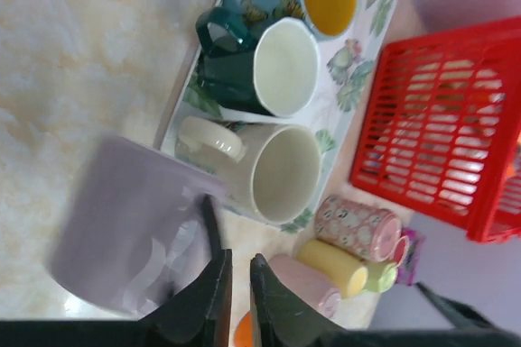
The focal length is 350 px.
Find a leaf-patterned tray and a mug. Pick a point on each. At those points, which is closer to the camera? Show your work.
Leaf-patterned tray: pixel (349, 54), depth: about 54.7 cm
Mug: pixel (266, 74), depth: about 31.6 cm
Compare the depths: 31.6 < 54.7
Closer to the camera: mug
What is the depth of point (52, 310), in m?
0.36
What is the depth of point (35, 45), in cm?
28.4
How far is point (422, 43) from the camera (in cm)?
54.8
